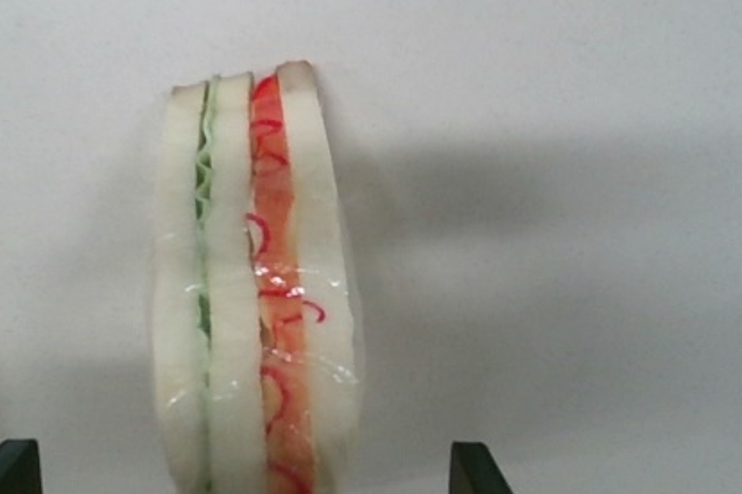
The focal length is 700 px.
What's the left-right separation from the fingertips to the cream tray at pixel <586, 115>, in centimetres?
10.5 right
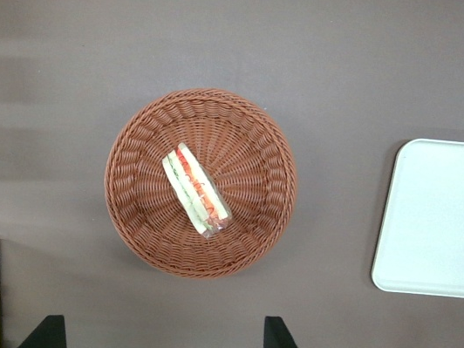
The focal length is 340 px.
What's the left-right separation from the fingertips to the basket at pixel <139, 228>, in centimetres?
7.3 left
